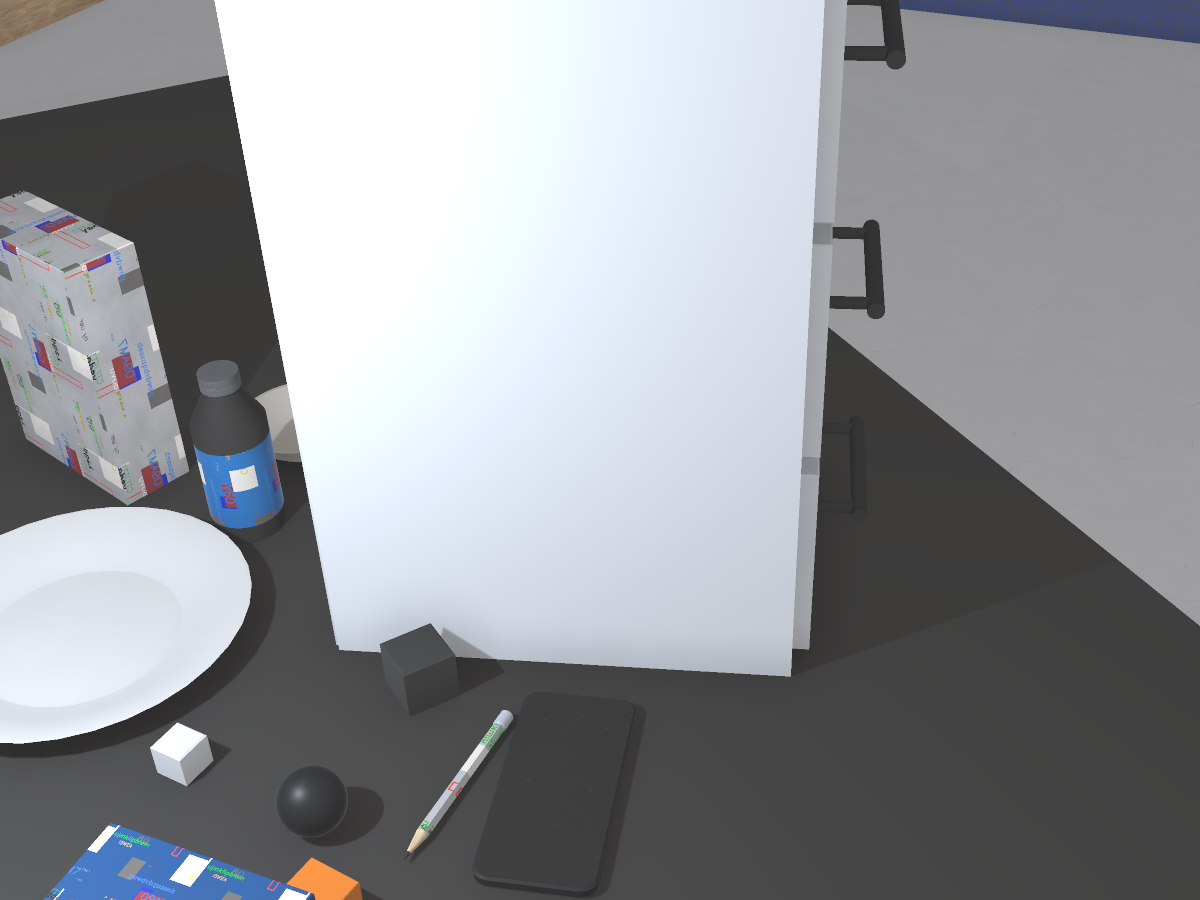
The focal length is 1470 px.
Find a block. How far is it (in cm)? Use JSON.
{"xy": [182, 754], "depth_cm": 91.6}
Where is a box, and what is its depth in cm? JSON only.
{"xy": [84, 350], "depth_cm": 109.1}
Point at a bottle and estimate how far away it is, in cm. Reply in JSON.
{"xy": [236, 456], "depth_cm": 108.3}
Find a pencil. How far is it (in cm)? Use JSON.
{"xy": [460, 780], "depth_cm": 91.1}
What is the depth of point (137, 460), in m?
1.164
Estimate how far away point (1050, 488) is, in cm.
213.9
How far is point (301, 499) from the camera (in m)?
1.172
